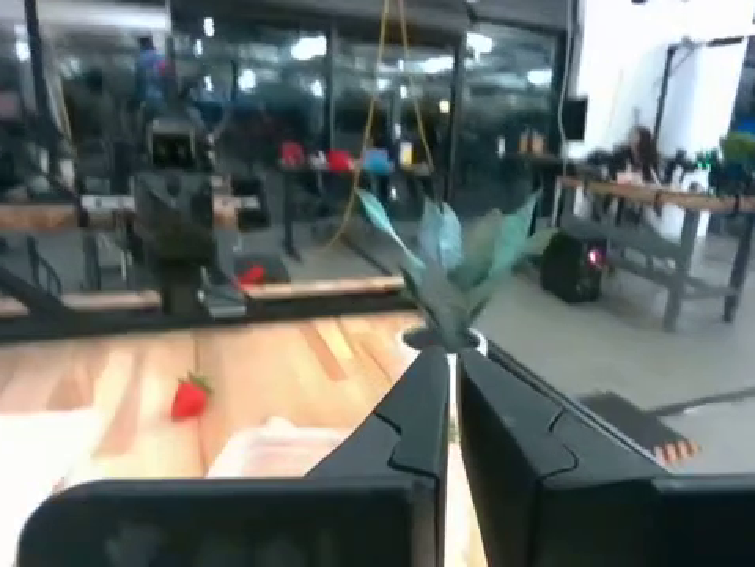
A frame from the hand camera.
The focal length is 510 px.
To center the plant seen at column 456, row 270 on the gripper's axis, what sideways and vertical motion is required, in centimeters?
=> 3.0 cm right and 10.8 cm down.
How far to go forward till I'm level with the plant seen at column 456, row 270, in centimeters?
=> 37.5 cm forward.
